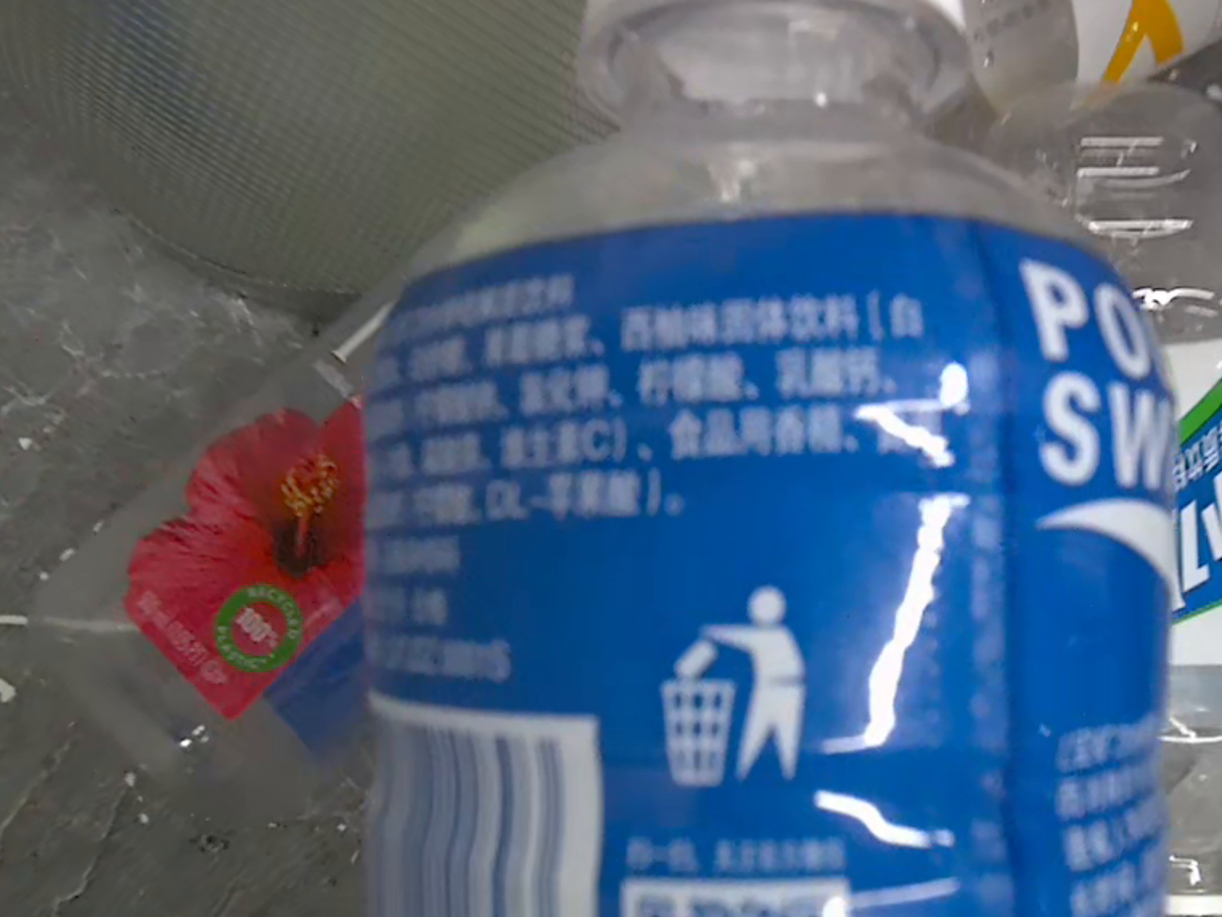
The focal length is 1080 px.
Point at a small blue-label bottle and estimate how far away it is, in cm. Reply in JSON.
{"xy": [777, 419], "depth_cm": 6.2}
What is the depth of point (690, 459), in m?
0.062
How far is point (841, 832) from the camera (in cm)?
6.0
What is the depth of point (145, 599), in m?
0.215
